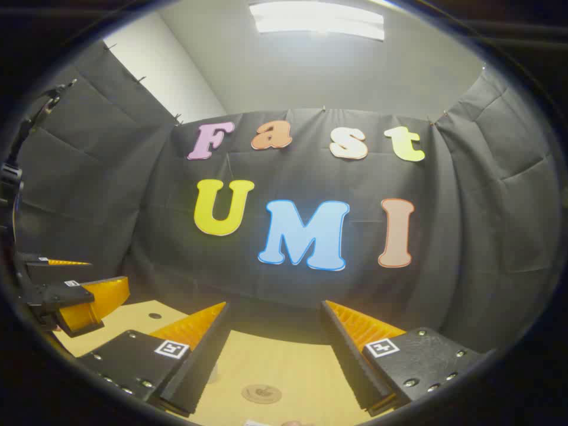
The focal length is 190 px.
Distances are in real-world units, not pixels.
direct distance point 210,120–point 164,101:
63.2 cm
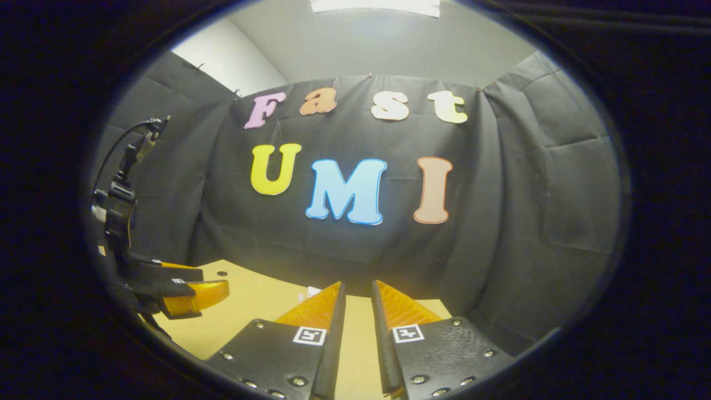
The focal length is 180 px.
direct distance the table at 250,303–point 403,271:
60.9 cm
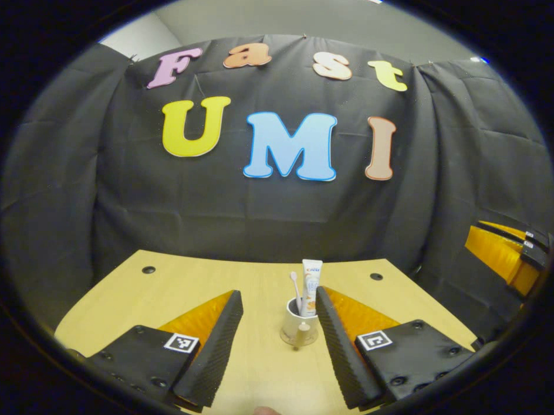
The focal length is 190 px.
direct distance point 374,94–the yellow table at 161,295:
124.1 cm
